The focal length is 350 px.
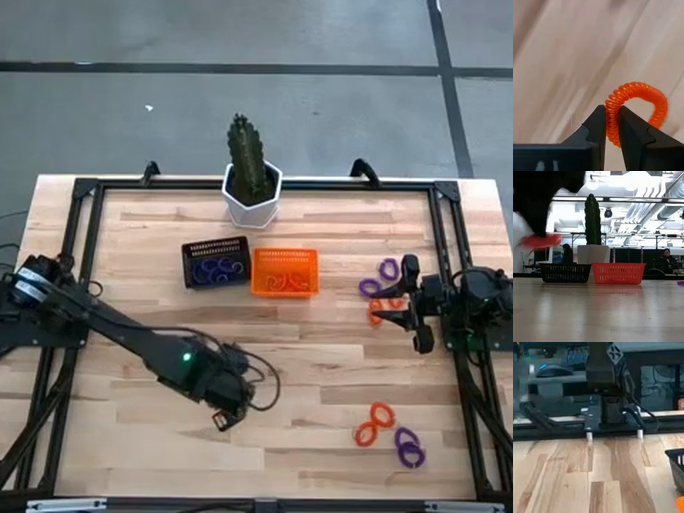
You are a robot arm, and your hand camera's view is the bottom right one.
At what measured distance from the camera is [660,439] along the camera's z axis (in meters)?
0.723

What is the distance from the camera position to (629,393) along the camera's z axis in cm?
75.4

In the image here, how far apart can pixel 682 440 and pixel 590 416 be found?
0.213 meters

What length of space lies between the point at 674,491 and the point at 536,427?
1.347 ft

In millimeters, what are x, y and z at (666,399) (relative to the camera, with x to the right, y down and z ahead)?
(527, -212, 2782)

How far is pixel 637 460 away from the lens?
0.621 meters

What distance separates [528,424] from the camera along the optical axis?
81.9 cm

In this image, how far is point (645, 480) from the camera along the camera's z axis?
54.5cm

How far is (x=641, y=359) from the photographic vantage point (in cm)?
127.2

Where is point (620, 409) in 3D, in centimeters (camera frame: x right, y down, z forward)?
(4.6, -3.8, 76.0)

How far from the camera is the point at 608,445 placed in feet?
2.323

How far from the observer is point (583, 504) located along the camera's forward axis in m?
0.480

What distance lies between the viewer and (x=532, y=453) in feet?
2.278

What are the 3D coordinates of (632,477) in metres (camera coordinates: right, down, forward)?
(0.055, 0.081, 0.553)

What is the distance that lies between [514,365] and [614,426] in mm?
436

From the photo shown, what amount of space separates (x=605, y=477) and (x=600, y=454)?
0.108m
